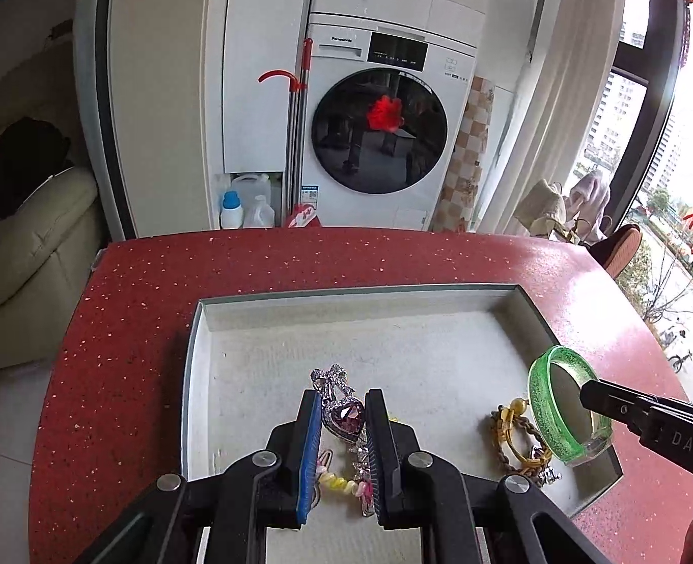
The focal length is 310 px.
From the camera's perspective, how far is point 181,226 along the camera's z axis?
842 millimetres

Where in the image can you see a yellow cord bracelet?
[514, 431]

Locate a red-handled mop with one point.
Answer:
(298, 123)

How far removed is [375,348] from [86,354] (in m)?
0.25

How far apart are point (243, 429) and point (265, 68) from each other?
41.55 inches

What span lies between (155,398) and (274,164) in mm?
1049

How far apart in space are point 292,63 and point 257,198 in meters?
0.50

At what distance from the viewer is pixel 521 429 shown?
19.5cm

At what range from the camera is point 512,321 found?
0.929ft

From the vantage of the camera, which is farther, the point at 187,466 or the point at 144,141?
the point at 144,141

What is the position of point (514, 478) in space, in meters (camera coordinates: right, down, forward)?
(0.045, 0.050, 0.062)

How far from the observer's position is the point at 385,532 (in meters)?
0.14

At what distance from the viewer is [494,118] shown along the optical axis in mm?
1174

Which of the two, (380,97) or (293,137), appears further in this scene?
(380,97)

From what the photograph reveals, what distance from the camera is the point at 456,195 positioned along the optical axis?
1.30 metres

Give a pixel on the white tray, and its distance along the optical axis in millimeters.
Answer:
(211,337), 228 millimeters

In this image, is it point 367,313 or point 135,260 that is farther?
point 135,260

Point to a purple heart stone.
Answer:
(341, 418)

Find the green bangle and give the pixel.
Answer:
(545, 403)

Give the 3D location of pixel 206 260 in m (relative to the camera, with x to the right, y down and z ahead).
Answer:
(-0.143, -0.024, 0.303)

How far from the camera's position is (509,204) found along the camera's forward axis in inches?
43.88

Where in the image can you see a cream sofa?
(10, 255)

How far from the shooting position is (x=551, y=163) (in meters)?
0.90
